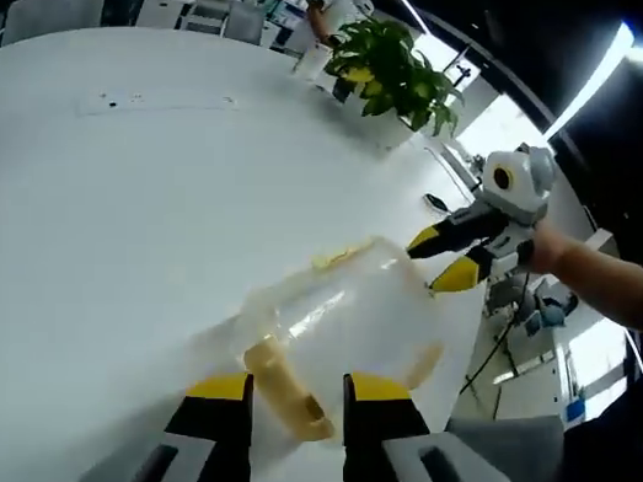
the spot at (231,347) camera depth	0.173 m.
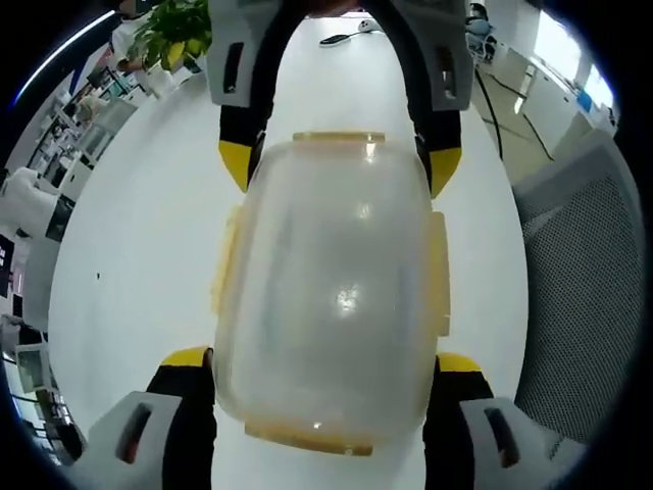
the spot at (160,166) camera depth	0.270 m.
